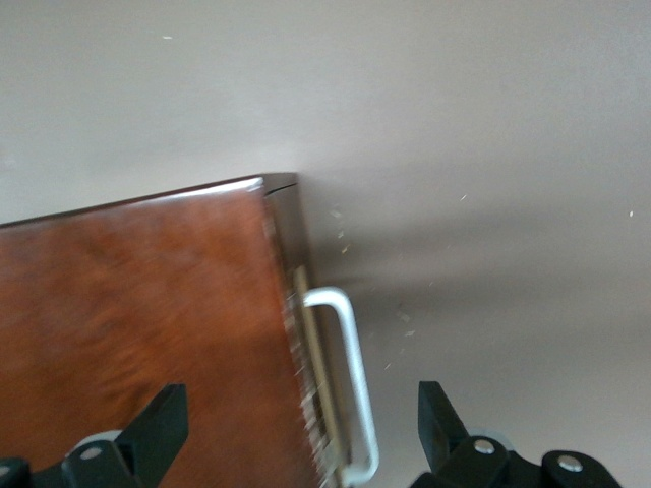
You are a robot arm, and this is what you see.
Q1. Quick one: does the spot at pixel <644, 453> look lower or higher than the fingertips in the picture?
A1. lower

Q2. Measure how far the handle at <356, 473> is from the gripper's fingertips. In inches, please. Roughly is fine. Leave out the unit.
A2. 8

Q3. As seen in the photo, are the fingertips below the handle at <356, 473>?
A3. no

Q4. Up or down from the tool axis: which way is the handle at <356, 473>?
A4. down

